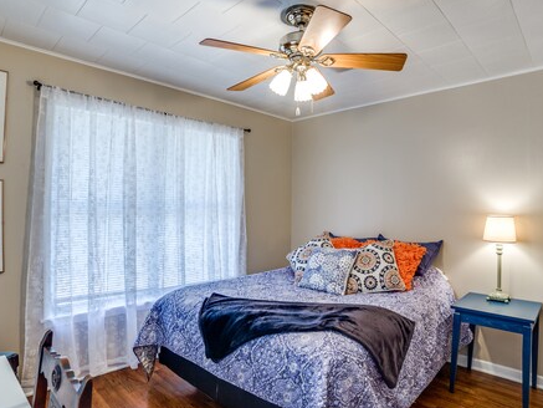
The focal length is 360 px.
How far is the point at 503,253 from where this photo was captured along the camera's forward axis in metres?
3.02

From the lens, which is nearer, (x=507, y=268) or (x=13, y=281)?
(x=13, y=281)

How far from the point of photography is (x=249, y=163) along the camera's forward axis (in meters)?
4.09

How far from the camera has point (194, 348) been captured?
2.31 meters

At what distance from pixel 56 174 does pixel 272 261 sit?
100 inches

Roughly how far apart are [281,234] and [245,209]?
0.71 m

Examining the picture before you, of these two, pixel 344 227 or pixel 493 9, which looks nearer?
pixel 493 9

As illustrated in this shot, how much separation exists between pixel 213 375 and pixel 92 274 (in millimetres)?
1292

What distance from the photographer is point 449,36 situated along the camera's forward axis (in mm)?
2364

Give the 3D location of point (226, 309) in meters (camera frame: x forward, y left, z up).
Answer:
(2.26, 0.29, -0.66)

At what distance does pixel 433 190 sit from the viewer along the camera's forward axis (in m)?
3.41

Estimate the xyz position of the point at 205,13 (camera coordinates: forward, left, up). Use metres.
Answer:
(2.07, 0.39, 1.12)

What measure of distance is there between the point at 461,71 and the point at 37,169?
11.1 feet

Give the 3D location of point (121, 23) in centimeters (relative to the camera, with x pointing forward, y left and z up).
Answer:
(221, 94, 113)

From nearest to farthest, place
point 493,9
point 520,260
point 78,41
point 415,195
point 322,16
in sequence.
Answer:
point 322,16, point 493,9, point 78,41, point 520,260, point 415,195

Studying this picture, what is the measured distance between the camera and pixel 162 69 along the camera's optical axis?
2927 millimetres

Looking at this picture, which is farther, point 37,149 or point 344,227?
point 344,227

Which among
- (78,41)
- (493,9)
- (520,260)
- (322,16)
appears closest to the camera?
(322,16)

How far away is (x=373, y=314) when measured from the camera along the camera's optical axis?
2.16 metres

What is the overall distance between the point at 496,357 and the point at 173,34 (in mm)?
3547

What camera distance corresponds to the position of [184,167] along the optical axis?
11.2 ft

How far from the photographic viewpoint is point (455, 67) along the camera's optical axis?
9.47ft

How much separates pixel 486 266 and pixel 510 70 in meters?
1.63
